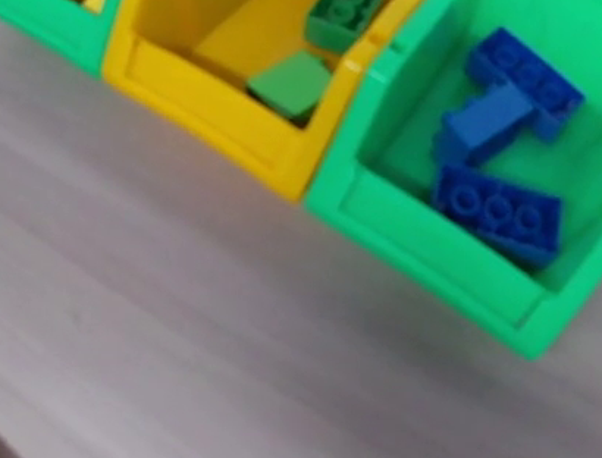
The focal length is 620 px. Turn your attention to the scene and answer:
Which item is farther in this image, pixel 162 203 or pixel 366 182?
pixel 162 203

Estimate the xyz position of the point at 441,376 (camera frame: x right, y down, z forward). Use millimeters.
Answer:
(63, 65, 263)

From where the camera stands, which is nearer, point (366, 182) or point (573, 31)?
point (366, 182)

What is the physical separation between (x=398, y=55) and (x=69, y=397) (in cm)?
20.1

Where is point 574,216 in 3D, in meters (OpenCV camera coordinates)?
(0.131, -0.005, 0.273)

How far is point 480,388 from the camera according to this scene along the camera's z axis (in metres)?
0.261

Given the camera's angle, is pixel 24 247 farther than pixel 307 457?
Yes

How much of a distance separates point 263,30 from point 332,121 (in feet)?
0.399

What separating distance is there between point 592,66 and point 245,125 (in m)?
0.195

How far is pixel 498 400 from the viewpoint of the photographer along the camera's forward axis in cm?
25.9

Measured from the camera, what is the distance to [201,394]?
0.256m

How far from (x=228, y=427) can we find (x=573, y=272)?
15.5 centimetres

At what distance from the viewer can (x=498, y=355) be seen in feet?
0.879

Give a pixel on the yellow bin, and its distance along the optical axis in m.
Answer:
[176,69], 0.271 m

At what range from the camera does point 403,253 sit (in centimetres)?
25.0

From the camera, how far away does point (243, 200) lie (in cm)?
29.6

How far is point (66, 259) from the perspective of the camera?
0.279 m

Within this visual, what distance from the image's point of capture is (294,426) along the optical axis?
25.2 cm
